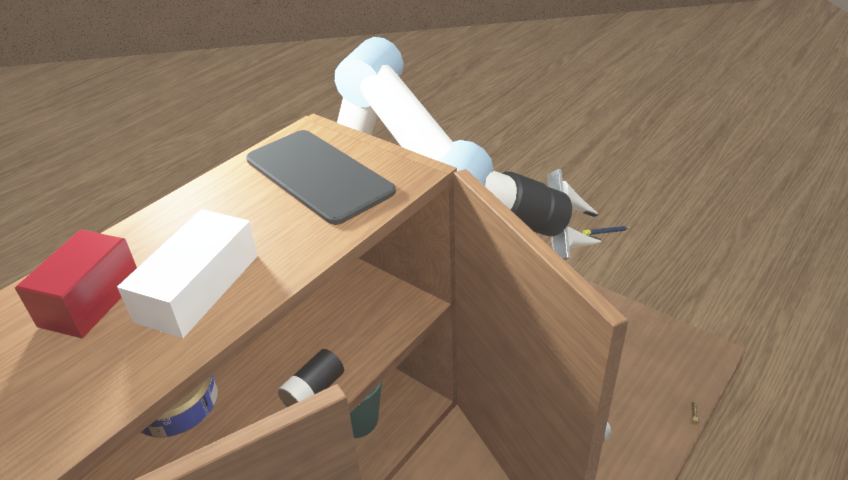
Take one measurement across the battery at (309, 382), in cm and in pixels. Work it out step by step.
Real size ≈ 6.7 cm
Edge pixels: (285, 405), (337, 357)
Size in the image = √((337 − 285)² + (405 − 357)²) = 71 px
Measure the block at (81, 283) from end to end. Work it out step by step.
Real size ≈ 8.8 cm
Edge pixels: (35, 324), (126, 244)
Size in the image = √((126 − 35)² + (324 − 244)²) = 121 px
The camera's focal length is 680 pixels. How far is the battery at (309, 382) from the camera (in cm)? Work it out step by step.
Depth = focal length × real size / size in the image = 680 × 6.7 / 71 = 64.2 cm
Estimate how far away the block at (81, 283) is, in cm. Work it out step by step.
Depth = focal length × real size / size in the image = 680 × 8.8 / 121 = 49.5 cm
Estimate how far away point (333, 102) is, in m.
3.150
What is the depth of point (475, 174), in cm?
74.5
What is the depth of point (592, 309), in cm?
52.0
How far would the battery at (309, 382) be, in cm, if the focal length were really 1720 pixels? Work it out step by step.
Depth = focal length × real size / size in the image = 1720 × 6.7 / 71 = 162.3 cm
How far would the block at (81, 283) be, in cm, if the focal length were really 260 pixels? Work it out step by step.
Depth = focal length × real size / size in the image = 260 × 8.8 / 121 = 18.9 cm
